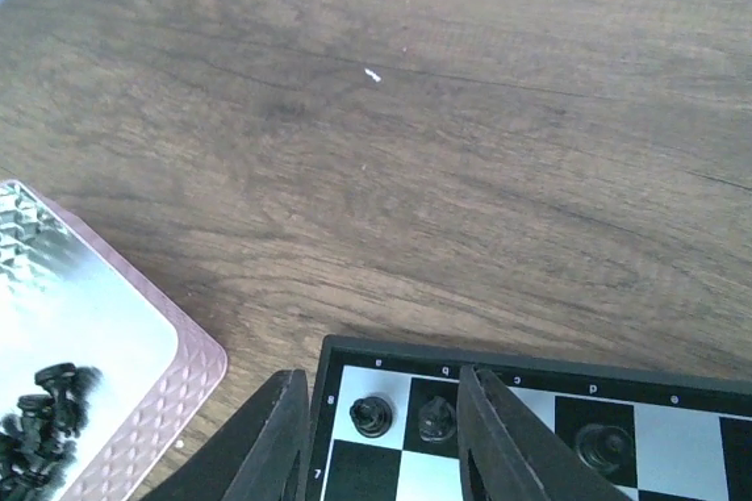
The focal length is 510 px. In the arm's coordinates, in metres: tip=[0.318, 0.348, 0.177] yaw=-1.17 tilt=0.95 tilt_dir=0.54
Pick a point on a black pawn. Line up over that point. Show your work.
Black pawn: pixel (371, 414)
Going straight down, the gripper lands at: (447, 455)
Offset right in the picture ≈ -0.032 m
Offset up in the picture ≈ 0.017 m
Picture right, in the arm's axes = (cos(yaw), sin(yaw)) = (cos(-1.17), sin(-1.17)) = (0.390, -0.921)
Picture up, in the arm's axes = (-sin(yaw), cos(yaw)) = (0.921, 0.390)
Move = offset right · picture right + offset up · picture up = -0.032 · (0.390, -0.921) + 0.017 · (0.921, 0.390) = (0.003, 0.036) m
Target = tip + move = (0.318, 0.348) + (0.003, 0.036) = (0.321, 0.384) m
Length of the move = √(0.003² + 0.036²) = 0.036 m
Lined up before the move (within 0.02 m)? 0.036 ≥ 0.02, so no
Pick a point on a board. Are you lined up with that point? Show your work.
Board: pixel (713, 467)
Going straight down, the gripper lands at: (447, 455)
Offset right in the picture ≈ 0.103 m
Offset up in the picture ≈ -0.005 m
Picture right, in the arm's axes = (cos(yaw), sin(yaw)) = (cos(-1.17), sin(-1.17)) = (0.390, -0.921)
Picture up, in the arm's axes = (-sin(yaw), cos(yaw)) = (0.921, 0.390)
Move = offset right · picture right + offset up · picture up = 0.103 · (0.390, -0.921) + (-0.005) · (0.921, 0.390) = (0.036, -0.097) m
Target = tip + move = (0.318, 0.348) + (0.036, -0.097) = (0.354, 0.251) m
Length of the move = √(0.036² + (-0.097)²) = 0.103 m
Lined up (within 0.02 m)? 0.103 ≥ 0.02, so no
